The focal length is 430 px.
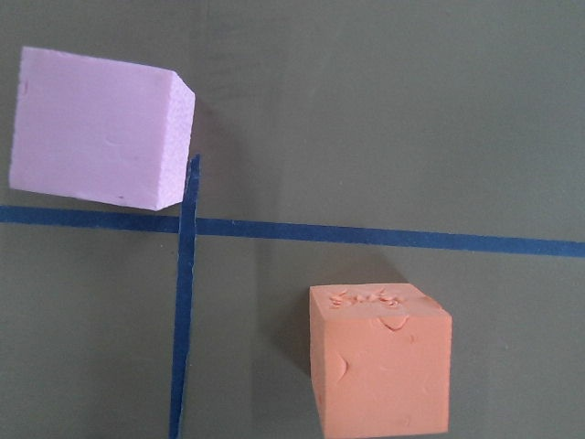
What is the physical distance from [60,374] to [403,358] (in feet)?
0.640

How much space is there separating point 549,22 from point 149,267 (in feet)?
0.896

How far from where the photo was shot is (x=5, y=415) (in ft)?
0.811

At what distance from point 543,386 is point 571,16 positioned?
229 millimetres

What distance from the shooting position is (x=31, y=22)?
22.4 centimetres

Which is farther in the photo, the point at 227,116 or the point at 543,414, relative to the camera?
the point at 543,414

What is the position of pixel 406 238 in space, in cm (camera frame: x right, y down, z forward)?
(6.8, 1.0, 25.5)

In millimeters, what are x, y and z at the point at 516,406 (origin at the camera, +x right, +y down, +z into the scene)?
(145, 119, 274)

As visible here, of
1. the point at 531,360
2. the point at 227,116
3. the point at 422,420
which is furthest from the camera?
the point at 531,360

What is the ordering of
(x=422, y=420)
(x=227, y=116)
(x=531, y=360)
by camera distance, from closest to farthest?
(x=422, y=420)
(x=227, y=116)
(x=531, y=360)

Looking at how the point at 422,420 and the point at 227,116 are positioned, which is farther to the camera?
the point at 227,116

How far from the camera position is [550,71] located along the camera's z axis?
0.251 meters

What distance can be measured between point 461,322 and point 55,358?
0.799ft

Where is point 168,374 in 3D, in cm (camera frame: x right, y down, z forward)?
(-7.4, 9.1, 25.2)

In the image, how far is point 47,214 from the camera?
237 millimetres

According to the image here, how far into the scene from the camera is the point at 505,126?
9.93 inches

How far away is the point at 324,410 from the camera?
201mm

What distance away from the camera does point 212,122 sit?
0.238m

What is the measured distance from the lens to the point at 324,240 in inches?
9.89

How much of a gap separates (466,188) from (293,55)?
0.128 meters

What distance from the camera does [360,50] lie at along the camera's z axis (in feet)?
0.788

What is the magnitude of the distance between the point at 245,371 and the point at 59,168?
0.504ft

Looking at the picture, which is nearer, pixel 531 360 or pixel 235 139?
pixel 235 139
